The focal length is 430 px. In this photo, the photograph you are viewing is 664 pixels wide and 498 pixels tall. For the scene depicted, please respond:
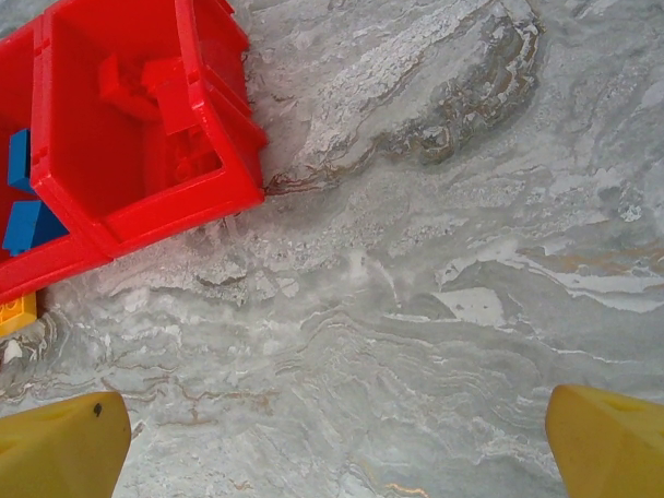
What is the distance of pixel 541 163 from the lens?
0.228 metres

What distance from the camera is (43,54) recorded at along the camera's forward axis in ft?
0.942

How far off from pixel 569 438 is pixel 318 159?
22.5 centimetres

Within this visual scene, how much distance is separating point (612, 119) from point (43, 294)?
419 mm

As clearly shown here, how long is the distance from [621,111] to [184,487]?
32.9cm

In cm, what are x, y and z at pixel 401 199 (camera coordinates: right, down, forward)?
(4.1, -2.9, 25.3)

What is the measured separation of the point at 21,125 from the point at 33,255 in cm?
15.7

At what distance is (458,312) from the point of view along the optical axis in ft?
0.742

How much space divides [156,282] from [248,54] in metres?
0.186

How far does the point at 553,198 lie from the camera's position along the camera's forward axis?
0.726ft

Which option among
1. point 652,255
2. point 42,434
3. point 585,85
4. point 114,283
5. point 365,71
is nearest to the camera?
point 42,434

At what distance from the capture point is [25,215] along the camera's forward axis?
32.6 cm

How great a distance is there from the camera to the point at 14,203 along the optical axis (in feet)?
1.091

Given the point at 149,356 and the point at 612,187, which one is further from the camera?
the point at 149,356

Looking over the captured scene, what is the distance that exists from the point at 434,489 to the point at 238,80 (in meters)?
0.283

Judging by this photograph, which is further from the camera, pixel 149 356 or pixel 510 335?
pixel 149 356

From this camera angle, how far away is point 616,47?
0.743ft

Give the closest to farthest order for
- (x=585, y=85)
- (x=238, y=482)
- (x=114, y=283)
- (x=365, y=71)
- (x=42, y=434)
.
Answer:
1. (x=42, y=434)
2. (x=585, y=85)
3. (x=238, y=482)
4. (x=365, y=71)
5. (x=114, y=283)

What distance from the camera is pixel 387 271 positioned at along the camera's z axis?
24.6 cm

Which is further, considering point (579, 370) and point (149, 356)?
point (149, 356)

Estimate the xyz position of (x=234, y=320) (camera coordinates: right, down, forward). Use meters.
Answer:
(-0.063, 0.046, 0.276)

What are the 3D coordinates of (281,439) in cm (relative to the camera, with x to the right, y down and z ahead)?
(-2.9, 11.0, 24.6)

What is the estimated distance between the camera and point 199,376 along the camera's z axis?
0.276 meters
